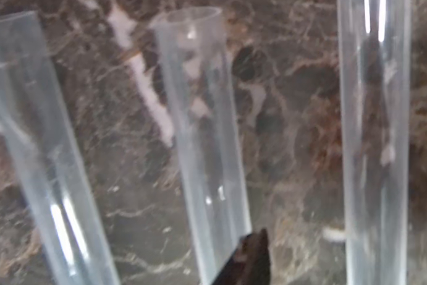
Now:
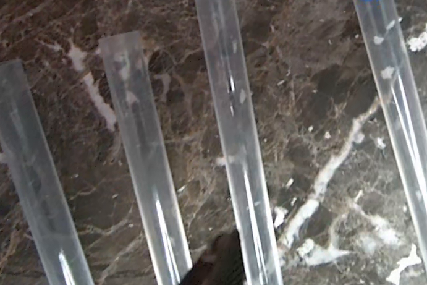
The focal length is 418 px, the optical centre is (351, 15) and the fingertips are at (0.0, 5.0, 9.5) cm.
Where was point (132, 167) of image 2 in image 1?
[192, 202]
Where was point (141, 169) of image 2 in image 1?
[205, 208]
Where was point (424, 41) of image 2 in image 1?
out of view
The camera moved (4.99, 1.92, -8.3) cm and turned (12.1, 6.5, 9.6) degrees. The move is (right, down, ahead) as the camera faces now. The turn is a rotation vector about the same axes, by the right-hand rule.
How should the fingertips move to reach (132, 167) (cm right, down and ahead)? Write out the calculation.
Match in image 1: (192, 202)
Lens distortion: small
Without the rotation = (192, 202) rotated by (-12.1, -6.5, -9.6) degrees = (157, 370)
Disparity in y = 370 − 167 = 203 px
Pixels from centre = 370 − 15 = 355 px
Depth = (focal length × move down − pixels from centre × move ahead) / disparity = (418 × 1.92 − 355 × (-8.3)) / 203 = (802.56 − (-2946.5)) / 203 = 3749.06 / 203 = 18.5 cm
Right of the camera ≈ -9.7 cm
Down from the camera ≈ 6.3 cm
Offset = (right, down, depth) − fingertips = (-9.7, 6.3, 18.5) − (0.0, 5.0, 9.5) = (-9.7, 1.3, 9.0) cm
Between the fingers? no
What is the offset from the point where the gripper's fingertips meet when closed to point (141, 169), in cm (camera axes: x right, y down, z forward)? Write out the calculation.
Match in image 1: (205, 208)
Lens distortion: small
Without the rotation = (205, 208) rotated by (-12.1, -6.5, -9.6) degrees = (173, 374)
Disparity in y = 374 − 169 = 205 px
Pixels from centre = 374 − 15 = 359 px
Depth = (focal length × move down − pixels from centre × move ahead) / disparity = (418 × 1.92 − 359 × (-8.3)) / 205 = (802.56 − (-2979.7)) / 205 = 3782.26 / 205 = 18.5 cm
Right of the camera ≈ -9.4 cm
Down from the camera ≈ 6.3 cm
Offset = (right, down, depth) − fingertips = (-9.4, 6.3, 18.5) − (0.0, 5.0, 9.5) = (-9.4, 1.3, 9.0) cm
Between the fingers? no
